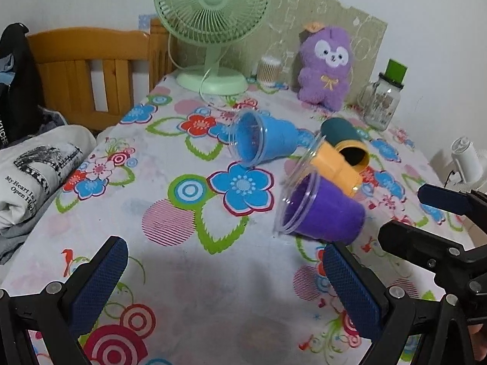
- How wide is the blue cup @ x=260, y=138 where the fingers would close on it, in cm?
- 6.7 cm
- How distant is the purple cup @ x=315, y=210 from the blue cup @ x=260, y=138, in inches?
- 5.0 in
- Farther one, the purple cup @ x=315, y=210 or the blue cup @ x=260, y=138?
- The blue cup
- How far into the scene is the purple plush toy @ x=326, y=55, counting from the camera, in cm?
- 47.5 cm
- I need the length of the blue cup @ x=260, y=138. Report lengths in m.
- 0.096 m
